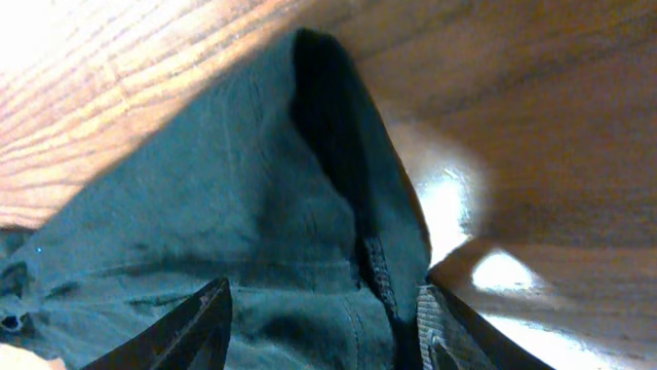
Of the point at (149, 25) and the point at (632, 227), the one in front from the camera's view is the point at (632, 227).
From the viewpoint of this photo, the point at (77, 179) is 184mm away.
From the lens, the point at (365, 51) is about 79mm away.
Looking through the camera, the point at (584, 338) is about 78mm away.
